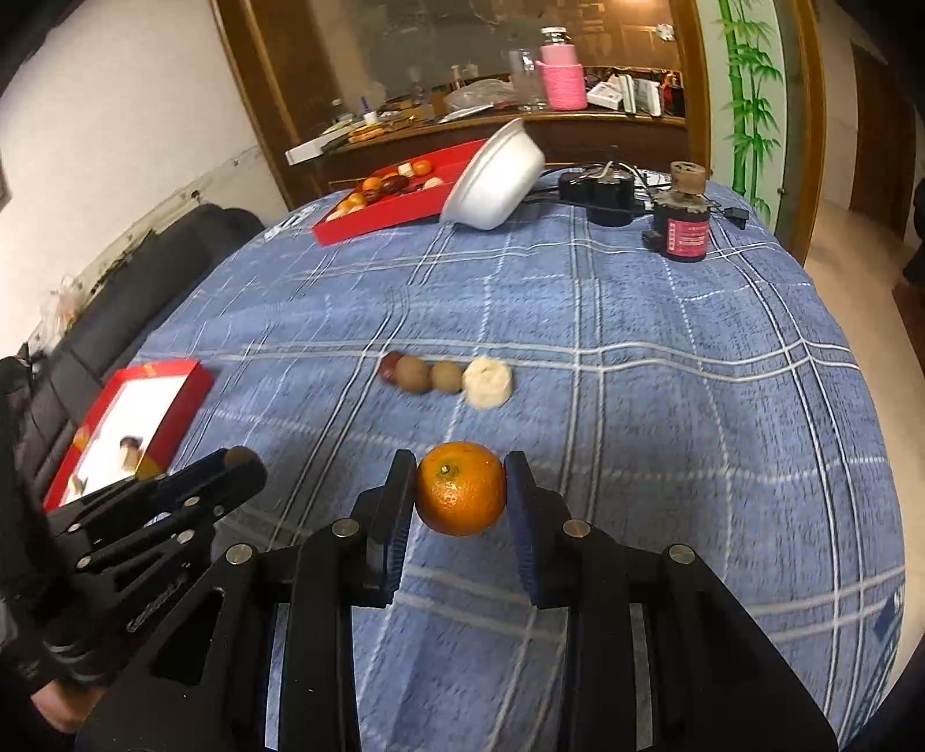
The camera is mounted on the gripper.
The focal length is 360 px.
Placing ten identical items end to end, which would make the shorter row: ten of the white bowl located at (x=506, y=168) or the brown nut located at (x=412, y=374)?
the brown nut
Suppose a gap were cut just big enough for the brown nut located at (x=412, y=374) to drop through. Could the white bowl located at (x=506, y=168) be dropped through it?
no
